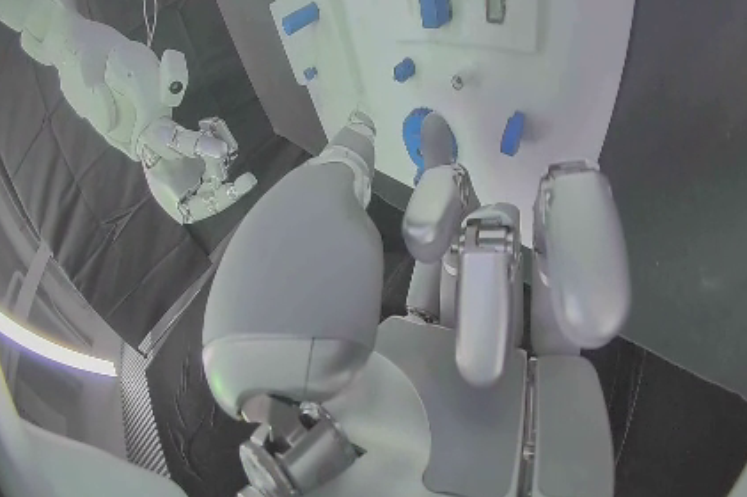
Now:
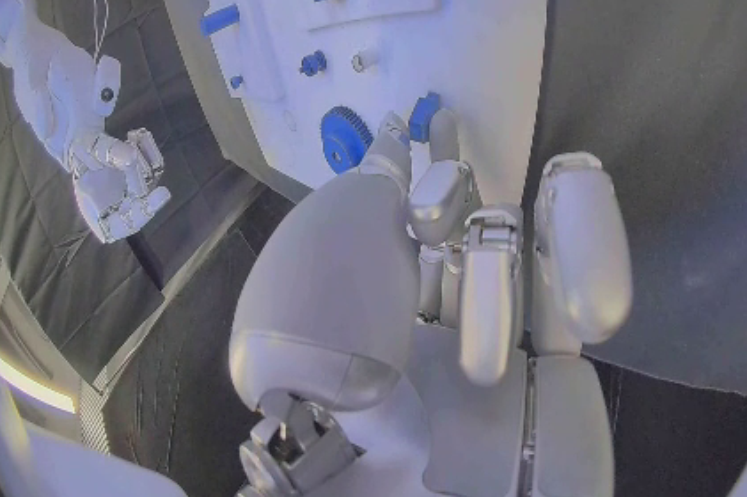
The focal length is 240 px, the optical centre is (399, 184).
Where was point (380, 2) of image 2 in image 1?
[484, 35]
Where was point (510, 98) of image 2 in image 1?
[585, 131]
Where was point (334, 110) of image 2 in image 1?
[420, 113]
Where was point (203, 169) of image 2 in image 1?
[249, 142]
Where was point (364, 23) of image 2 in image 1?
[462, 46]
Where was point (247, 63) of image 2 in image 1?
[324, 58]
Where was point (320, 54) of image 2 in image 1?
[409, 61]
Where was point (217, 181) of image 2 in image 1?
[262, 154]
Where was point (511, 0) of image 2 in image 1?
[598, 59]
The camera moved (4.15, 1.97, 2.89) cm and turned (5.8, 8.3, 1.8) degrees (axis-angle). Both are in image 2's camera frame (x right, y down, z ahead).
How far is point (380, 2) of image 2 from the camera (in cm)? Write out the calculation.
Same point in image 1: (484, 35)
Lens distortion: too large to triangulate
Estimated depth ~ 11.9 cm
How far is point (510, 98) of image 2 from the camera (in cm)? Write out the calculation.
Same point in image 1: (585, 131)
Lens distortion: too large to triangulate
Estimated depth ~ 11.9 cm
